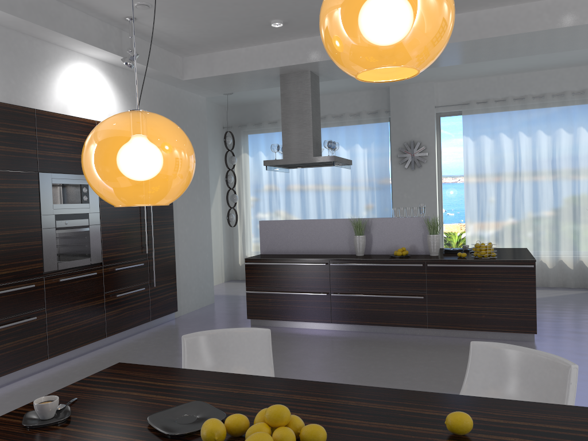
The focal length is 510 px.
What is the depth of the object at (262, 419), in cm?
162.7
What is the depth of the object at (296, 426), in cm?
159.7
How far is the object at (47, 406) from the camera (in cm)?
181.2
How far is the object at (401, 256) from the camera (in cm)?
591.6
